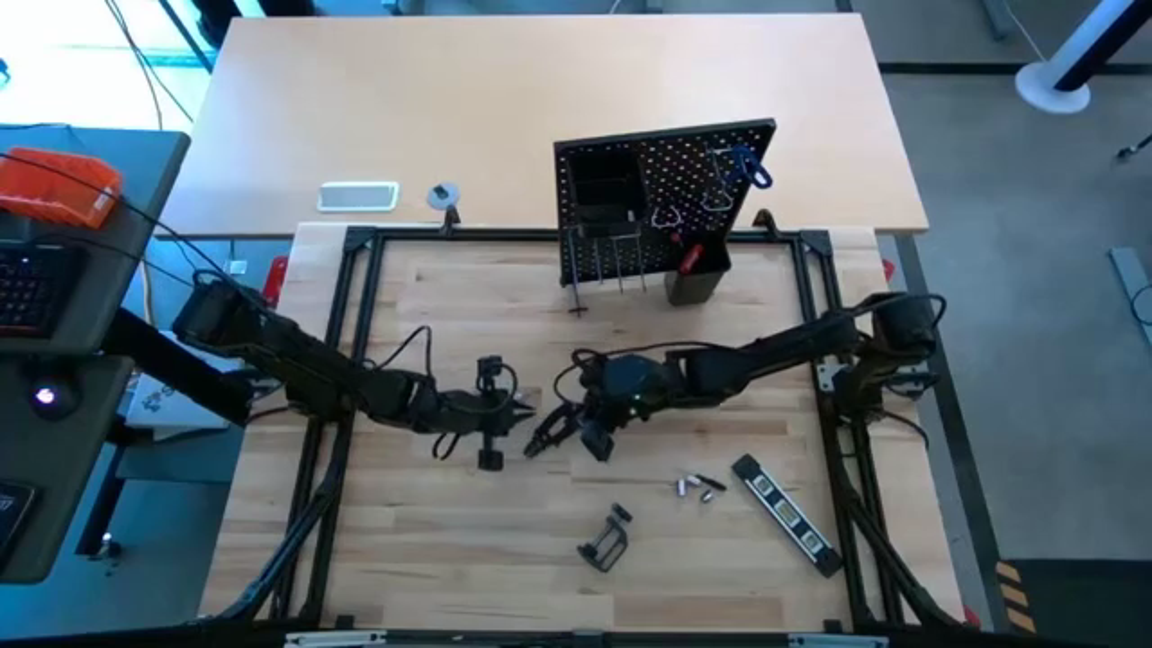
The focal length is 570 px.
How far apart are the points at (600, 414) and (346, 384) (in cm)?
35.7
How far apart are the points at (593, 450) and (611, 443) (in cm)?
3.1
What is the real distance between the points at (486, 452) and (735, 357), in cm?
40.8
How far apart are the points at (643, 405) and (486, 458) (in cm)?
26.4
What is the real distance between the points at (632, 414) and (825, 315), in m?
0.299
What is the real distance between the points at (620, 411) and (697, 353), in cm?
14.5
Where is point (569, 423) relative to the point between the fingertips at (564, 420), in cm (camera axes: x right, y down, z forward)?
0.9, 0.3, -1.4
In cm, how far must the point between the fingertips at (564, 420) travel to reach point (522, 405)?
7.7
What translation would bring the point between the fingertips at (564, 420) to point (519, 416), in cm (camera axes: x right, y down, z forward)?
-7.4, -0.2, 2.0
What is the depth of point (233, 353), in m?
0.689
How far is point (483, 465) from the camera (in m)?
0.905
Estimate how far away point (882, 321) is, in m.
0.699
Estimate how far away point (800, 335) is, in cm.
70.6
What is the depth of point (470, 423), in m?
0.795
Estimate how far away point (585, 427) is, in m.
0.813
